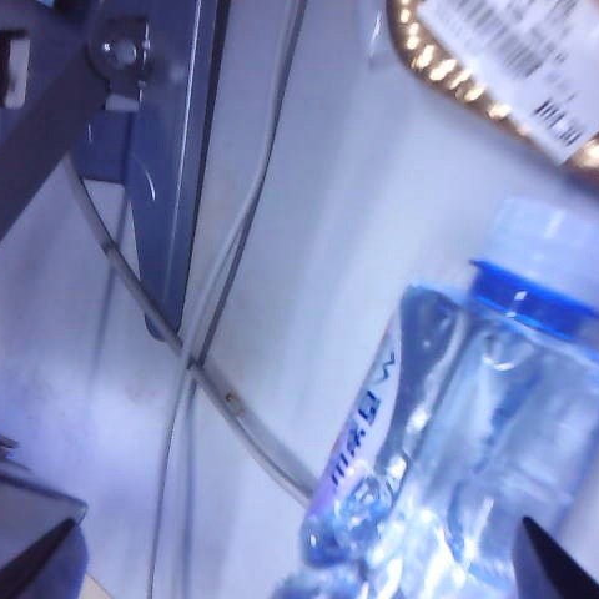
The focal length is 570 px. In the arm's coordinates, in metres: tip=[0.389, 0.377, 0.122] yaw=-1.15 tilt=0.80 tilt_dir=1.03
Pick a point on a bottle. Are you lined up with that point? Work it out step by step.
Bottle: at (487, 402)
Where the gripper would land, going straight down: (435, 459)
Error right in the image ≈ 0.012 m
Error up in the image ≈ 0.015 m
Image right, in the arm's axes = (cos(yaw), sin(yaw)) = (cos(-1.15), sin(-1.15)) = (0.408, -0.913)
Image up, in the arm's axes = (-sin(yaw), cos(yaw)) = (0.913, 0.408)
Move = error right · image right + error up · image up = 0.012 · (0.408, -0.913) + 0.015 · (0.913, 0.408) = (0.019, -0.005) m
Target = tip + move = (0.389, 0.377) + (0.019, -0.005) = (0.408, 0.372) m
Length of the move = √(0.019² + (-0.005)²) = 0.01965 m
Lined up (within 0.02 m)? 0.01965 < 0.02, so yes
